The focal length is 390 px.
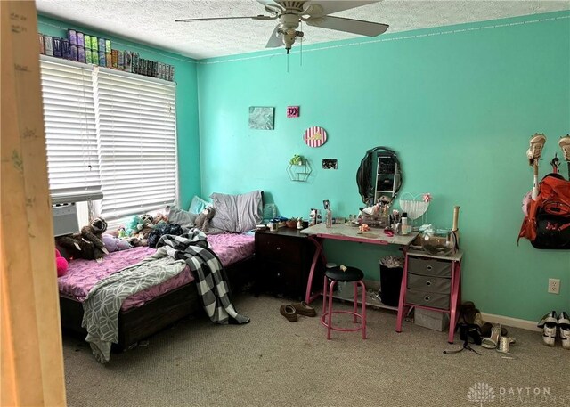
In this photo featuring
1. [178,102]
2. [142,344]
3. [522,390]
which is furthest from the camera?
[178,102]

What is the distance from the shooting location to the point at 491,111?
3.18 metres

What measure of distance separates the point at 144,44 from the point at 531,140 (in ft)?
12.0

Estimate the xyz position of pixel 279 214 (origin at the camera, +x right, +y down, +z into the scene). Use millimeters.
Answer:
(-64, 118, 4309)

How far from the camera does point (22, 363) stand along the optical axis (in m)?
0.80

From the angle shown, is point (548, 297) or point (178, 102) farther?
point (178, 102)

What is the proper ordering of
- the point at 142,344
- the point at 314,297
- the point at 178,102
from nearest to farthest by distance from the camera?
the point at 142,344, the point at 314,297, the point at 178,102

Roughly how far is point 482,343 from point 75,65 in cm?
400

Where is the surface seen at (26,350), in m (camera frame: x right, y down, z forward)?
(-0.53, 0.30, 0.80)

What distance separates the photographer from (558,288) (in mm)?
3059

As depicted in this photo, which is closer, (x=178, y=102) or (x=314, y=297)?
(x=314, y=297)

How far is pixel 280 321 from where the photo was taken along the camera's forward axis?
3.30 metres

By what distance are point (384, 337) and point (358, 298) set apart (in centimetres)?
63

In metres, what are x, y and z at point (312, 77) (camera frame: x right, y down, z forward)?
(0.27, -1.27, 3.92)

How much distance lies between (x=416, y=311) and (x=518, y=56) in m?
2.17

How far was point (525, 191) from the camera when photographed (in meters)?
3.11

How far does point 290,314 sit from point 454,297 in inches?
51.4

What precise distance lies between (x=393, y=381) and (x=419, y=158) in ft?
6.30

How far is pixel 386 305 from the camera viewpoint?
11.1 ft

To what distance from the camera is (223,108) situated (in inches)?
179

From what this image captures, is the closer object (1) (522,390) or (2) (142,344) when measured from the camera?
(1) (522,390)

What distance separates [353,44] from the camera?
12.1 feet

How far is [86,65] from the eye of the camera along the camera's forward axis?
349cm
